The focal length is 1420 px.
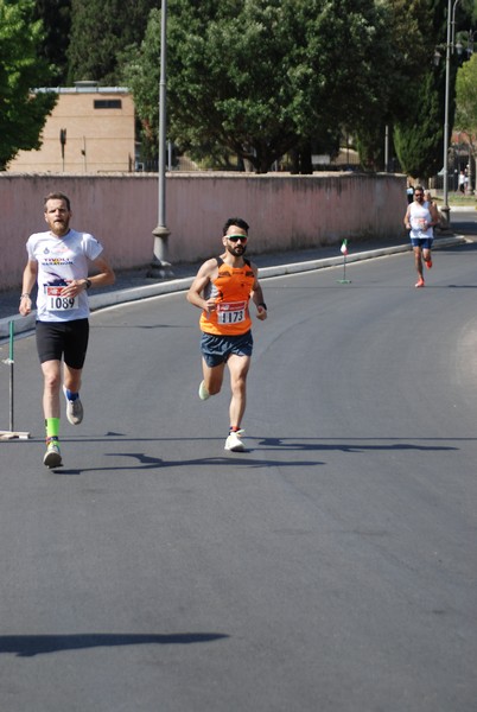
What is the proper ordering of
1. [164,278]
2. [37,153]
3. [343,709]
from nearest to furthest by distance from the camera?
1. [343,709]
2. [164,278]
3. [37,153]

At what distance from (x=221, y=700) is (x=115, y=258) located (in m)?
25.0

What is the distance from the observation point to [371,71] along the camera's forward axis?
42469mm

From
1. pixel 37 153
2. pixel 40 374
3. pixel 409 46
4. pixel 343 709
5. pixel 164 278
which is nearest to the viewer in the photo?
pixel 343 709

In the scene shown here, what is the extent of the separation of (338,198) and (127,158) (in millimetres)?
28601

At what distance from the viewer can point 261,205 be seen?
121ft

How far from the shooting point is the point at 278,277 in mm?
31172

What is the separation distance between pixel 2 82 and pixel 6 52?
1622 mm

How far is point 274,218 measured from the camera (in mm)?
37750

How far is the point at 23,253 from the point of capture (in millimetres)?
25656

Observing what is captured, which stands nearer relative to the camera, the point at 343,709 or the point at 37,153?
the point at 343,709

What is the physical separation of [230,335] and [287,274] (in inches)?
834

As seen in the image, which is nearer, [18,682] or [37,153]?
[18,682]

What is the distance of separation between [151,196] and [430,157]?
35.7 m

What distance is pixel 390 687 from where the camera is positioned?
538 cm

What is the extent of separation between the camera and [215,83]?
43.5m

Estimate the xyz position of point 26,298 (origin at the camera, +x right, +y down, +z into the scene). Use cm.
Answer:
(-153, -42, 1029)

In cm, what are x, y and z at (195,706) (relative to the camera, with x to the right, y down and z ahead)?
(-16, 128, 518)

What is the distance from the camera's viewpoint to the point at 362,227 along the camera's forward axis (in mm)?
44250

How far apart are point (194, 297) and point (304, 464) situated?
1.53 m

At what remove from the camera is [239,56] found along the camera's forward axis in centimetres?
4206

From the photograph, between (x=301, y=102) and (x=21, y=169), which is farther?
(x=21, y=169)

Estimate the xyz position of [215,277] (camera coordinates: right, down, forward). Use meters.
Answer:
(-0.17, -0.59, 10.73)
